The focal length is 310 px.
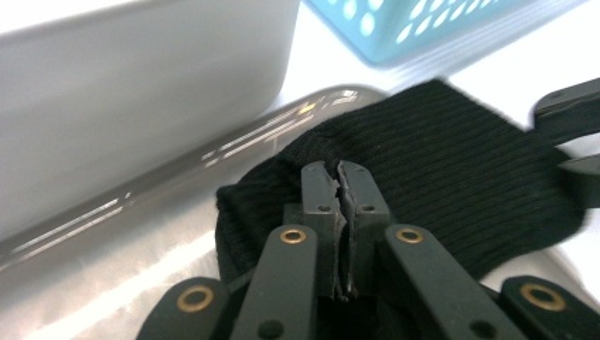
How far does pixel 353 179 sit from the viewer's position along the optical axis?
0.289 ft

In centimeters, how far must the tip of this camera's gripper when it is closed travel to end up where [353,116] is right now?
3.0

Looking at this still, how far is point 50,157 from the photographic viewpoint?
8.7 cm

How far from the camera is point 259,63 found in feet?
0.364

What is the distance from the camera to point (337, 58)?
0.577 feet

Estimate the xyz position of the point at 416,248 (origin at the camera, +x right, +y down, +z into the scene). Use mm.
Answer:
(24, 16, 62)

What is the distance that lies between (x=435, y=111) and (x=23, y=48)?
5.22 inches

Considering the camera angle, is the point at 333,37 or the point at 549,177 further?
the point at 333,37

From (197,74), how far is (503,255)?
0.112 meters

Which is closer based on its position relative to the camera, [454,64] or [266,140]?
[266,140]

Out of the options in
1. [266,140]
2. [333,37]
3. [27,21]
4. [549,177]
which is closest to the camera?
[27,21]

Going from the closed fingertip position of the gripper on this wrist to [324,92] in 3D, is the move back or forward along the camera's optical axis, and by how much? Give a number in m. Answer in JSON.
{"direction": "forward", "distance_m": 0.044}

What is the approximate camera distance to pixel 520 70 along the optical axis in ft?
0.635

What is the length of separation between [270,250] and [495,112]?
0.121m

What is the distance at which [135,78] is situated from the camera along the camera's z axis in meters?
0.083

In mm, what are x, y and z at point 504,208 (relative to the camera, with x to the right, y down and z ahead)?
(68, 13, 101)

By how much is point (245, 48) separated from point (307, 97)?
2.26 inches

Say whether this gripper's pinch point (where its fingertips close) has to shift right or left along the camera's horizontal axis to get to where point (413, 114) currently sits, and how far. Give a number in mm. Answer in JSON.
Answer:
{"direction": "right", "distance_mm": 37}

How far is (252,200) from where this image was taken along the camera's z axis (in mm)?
98

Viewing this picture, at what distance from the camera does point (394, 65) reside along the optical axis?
0.179 metres

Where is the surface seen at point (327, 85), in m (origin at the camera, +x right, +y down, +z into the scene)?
(0.015, -0.045, 0.165)

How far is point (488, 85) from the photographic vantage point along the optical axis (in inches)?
7.18

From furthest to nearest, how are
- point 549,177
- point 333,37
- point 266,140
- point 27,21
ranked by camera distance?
point 333,37 > point 266,140 > point 549,177 > point 27,21

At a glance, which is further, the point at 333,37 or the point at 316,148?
the point at 333,37

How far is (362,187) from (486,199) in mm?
49

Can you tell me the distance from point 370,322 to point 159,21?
0.091 m

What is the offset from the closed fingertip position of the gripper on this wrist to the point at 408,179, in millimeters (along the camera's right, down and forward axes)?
(27, -3, -7)
